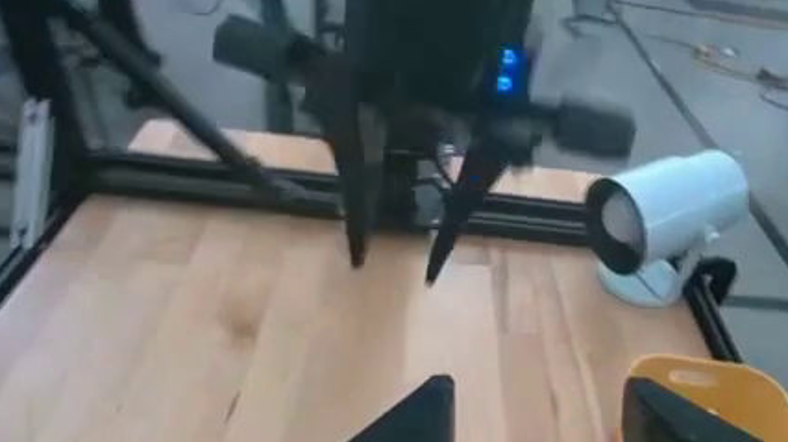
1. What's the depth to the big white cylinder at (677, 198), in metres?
0.618 metres.
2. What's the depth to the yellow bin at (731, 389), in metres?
0.542 metres.
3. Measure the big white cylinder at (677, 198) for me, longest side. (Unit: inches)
7.0 inches.
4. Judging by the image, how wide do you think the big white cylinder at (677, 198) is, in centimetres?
9.8 centimetres.
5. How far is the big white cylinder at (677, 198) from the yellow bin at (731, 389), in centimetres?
20.3 centimetres.
